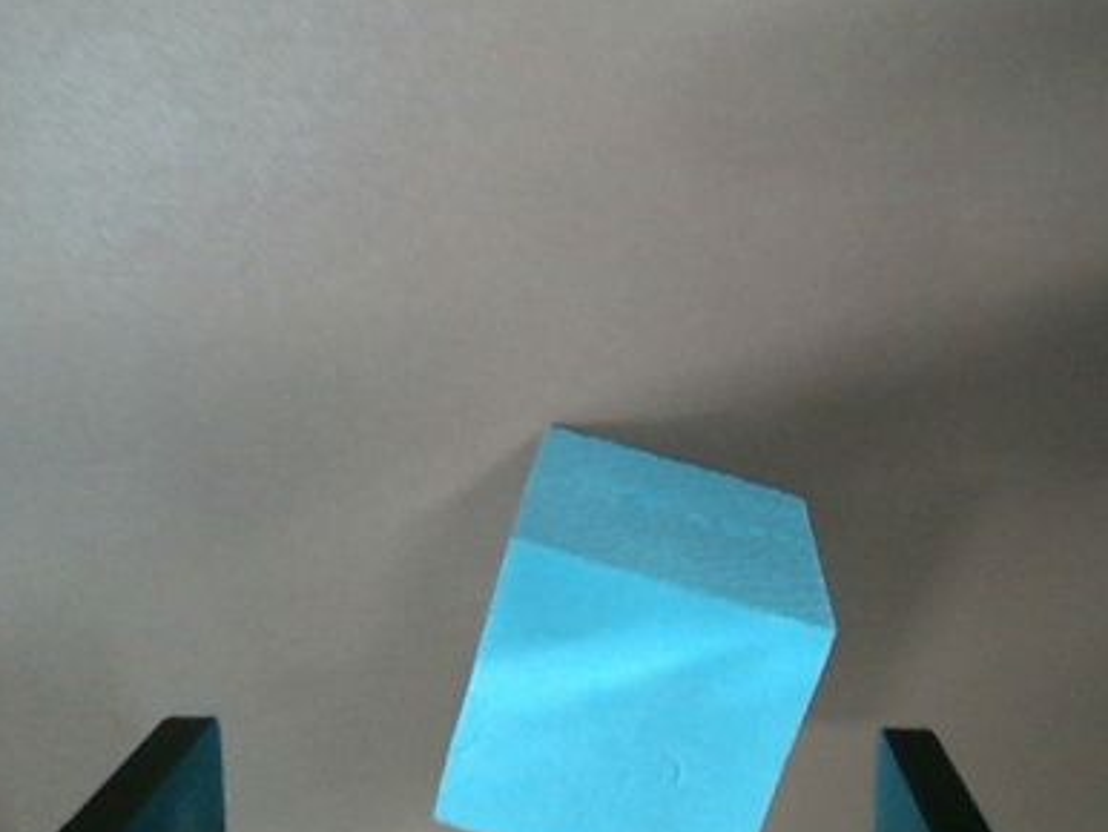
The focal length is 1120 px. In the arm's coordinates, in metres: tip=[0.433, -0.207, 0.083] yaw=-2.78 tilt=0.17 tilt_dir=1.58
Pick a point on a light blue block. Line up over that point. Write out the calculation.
Light blue block: pixel (658, 632)
Where the gripper would land: (572, 673)
Error right in the image ≈ 0.016 m
Error up in the image ≈ 0.008 m
Image right, in the arm's axes = (cos(yaw), sin(yaw)) = (cos(-2.78), sin(-2.78)) = (-0.935, -0.354)
Image up, in the arm's axes = (-sin(yaw), cos(yaw)) = (0.354, -0.935)
Move = error right × image right + error up × image up = 0.016 × (-0.935, -0.354) + 0.008 × (0.354, -0.935) = (-0.012, -0.013) m
Target = tip + move = (0.433, -0.207) + (-0.012, -0.013) = (0.421, -0.220) m
Length of the move = √((-0.012)² + (-0.013)²) = 0.018 m
Lined up to begin with (within 0.02 m)? 0.018 < 0.02, so yes
